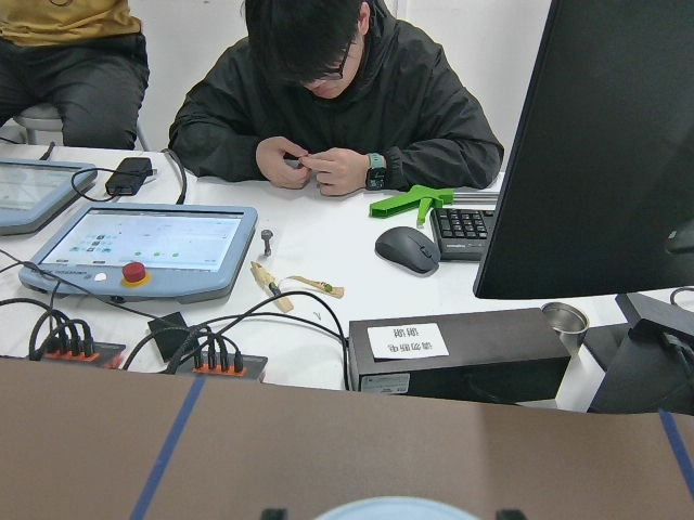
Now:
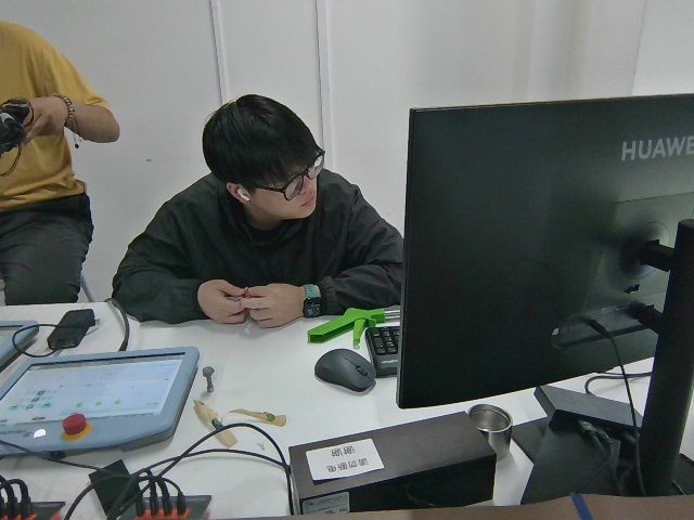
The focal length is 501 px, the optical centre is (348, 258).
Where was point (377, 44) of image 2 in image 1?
out of view
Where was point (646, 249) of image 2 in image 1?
out of view
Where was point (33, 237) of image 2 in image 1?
[88, 77]
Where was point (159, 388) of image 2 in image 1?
[217, 246]
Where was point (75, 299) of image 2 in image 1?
[131, 147]
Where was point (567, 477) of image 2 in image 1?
[643, 389]
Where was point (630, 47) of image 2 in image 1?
out of view
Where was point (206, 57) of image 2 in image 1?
out of view
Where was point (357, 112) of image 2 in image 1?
out of view
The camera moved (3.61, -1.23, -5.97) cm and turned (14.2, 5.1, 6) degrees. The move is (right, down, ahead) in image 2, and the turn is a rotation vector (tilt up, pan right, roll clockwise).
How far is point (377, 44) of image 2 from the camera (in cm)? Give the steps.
In image 1: out of view, so can't triangulate
Depth by eye ≈ 208.9 cm
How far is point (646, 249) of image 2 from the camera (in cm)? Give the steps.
In image 1: out of view, so can't triangulate
Depth by eye ≈ 52.4 cm
